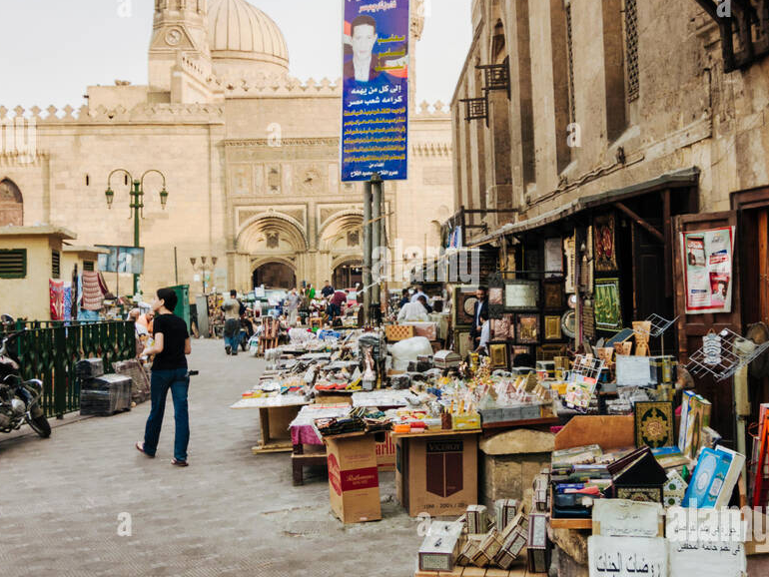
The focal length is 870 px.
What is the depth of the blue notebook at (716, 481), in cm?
363.3
